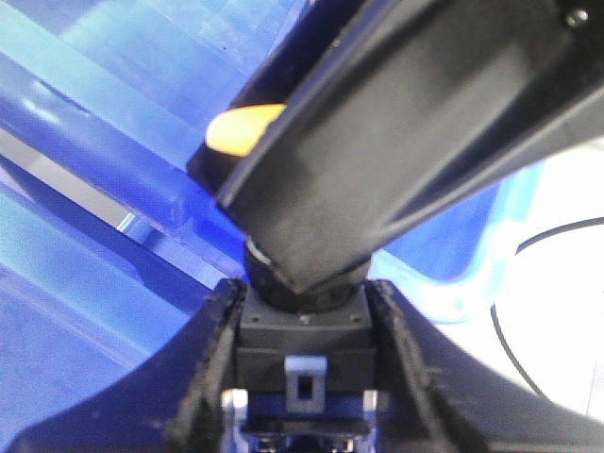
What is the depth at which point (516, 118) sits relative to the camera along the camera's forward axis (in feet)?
0.250

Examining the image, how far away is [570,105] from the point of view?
74mm

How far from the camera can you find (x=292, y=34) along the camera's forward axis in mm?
87

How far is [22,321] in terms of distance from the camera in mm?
258

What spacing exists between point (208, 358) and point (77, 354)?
217 millimetres

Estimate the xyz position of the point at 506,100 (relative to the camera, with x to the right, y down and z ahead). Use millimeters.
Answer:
(33, -17, 75)

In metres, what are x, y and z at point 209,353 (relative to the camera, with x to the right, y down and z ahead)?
(-0.017, 0.026, 0.083)

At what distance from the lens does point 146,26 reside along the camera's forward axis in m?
0.343

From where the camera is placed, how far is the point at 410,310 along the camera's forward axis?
103 millimetres

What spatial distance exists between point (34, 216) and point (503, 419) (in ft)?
0.433

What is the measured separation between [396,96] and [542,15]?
0.085 ft

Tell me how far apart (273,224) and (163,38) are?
0.306 metres

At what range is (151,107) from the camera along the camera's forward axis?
0.156 metres

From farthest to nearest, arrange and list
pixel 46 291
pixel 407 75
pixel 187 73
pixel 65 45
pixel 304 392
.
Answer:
pixel 187 73 → pixel 65 45 → pixel 46 291 → pixel 304 392 → pixel 407 75

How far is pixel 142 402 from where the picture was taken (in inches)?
2.61

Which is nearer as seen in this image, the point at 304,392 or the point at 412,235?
the point at 304,392

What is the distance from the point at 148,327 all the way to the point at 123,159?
0.062 meters

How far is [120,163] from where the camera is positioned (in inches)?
6.45

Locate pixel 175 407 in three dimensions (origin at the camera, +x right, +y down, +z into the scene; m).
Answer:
(-0.018, 0.028, 0.064)

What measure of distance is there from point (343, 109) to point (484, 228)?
124 millimetres

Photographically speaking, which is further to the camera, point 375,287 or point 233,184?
point 375,287

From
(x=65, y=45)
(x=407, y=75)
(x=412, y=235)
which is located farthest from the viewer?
(x=412, y=235)

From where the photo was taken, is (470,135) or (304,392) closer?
(470,135)
